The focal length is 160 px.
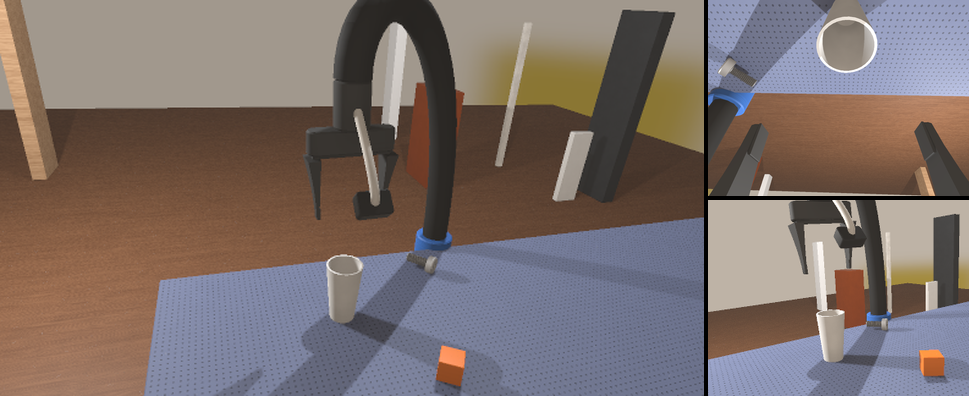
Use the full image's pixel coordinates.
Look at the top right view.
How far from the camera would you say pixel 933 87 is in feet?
1.19

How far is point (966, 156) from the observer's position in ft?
7.06

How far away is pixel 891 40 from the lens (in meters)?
0.28

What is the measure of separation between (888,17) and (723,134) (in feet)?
1.38

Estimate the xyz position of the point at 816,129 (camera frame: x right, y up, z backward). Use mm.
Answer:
(-250, -356, -1740)

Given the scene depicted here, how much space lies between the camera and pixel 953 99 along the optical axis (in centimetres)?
131.4

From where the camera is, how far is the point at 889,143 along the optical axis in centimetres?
193.2

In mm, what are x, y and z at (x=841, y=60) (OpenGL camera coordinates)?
(4, 50, -205)

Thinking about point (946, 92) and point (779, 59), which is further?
point (946, 92)

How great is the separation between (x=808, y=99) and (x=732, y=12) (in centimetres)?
113.0

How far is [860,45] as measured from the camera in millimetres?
211

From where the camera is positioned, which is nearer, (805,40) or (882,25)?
(882,25)

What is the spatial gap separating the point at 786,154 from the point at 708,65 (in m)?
2.20

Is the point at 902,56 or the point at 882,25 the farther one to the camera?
the point at 902,56

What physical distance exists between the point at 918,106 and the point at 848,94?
0.65 metres

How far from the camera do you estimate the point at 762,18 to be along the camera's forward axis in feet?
0.85

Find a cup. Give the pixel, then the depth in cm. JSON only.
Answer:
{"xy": [846, 38], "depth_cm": 23.7}

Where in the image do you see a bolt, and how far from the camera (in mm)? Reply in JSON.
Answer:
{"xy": [730, 69], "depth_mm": 300}

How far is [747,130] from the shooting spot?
1794 mm
